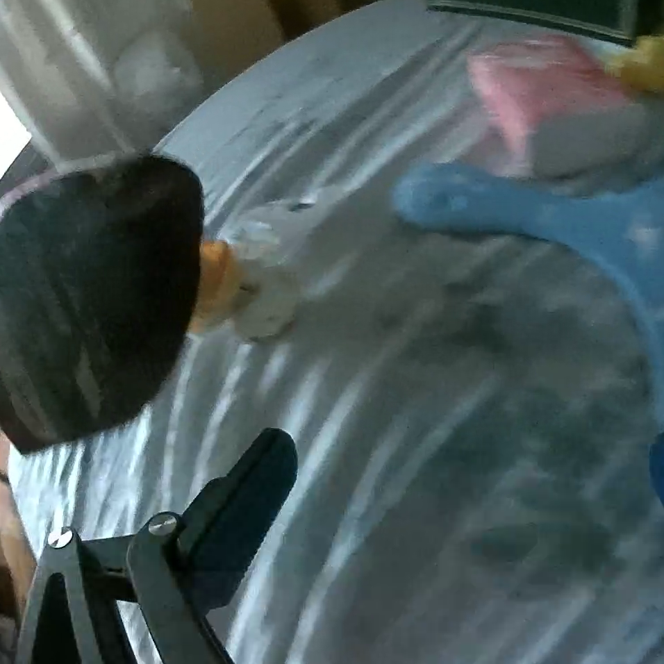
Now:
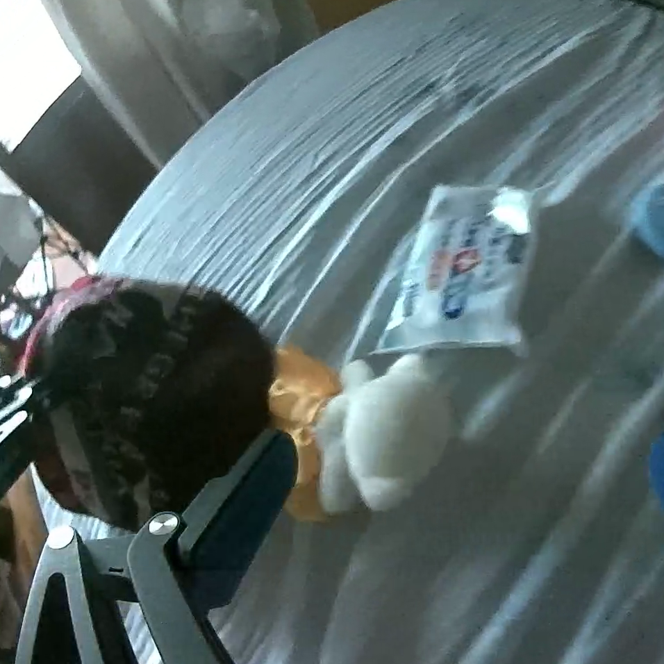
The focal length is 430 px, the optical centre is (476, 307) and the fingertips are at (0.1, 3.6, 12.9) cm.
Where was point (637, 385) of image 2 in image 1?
[386, 330]
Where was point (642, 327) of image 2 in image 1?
[396, 284]
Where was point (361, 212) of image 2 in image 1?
[216, 237]
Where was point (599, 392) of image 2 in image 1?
[354, 340]
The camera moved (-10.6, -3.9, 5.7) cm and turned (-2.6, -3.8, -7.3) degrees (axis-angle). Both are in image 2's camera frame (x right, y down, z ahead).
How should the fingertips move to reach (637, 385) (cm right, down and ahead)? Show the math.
Match in image 1: (386, 330)
Lens distortion: small
Corrected for the turn = (386, 330) rotated by (2.6, 3.8, 7.3) degrees = (414, 301)
Parallax in x = 414 - 637 = -223 px
Pixels from centre = 414 - 476 = -62 px
Depth = (focal length · move right - pixels from centre · move ahead) / parallax = (430 · (-10.6) - (-62) · 5.7) / (-223) = (-4558 - (-353.4)) / (-223) = -4204.6 / (-223) = 18.9 cm
Right of the camera ≈ 7.5 cm
Down from the camera ≈ 3.6 cm
Offset = (right, down, depth) - fingertips = (7.5, 3.6, 18.9) - (0.1, 3.6, 12.9) = (7.4, 0.0, 6.0) cm
Between the fingers? no
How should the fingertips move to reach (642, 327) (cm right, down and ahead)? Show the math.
Match in image 1: (396, 284)
Lens distortion: small
Corrected for the turn = (396, 284) rotated by (2.6, 3.8, 7.3) degrees = (430, 257)
Parallax in x = 430 - 642 = -212 px
Pixels from centre = 430 - 476 = -46 px
Depth = (focal length · move right - pixels from centre · move ahead) / parallax = (430 · (-10.6) - (-46) · 5.7) / (-212) = (-4558 - (-262.2)) / (-212) = -4295.8 / (-212) = 20.3 cm
Right of the camera ≈ 8.3 cm
Down from the camera ≈ 1.0 cm
Offset = (right, down, depth) - fingertips = (8.3, 1.0, 20.3) - (0.1, 3.6, 12.9) = (8.2, -2.6, 7.4) cm
Between the fingers? no
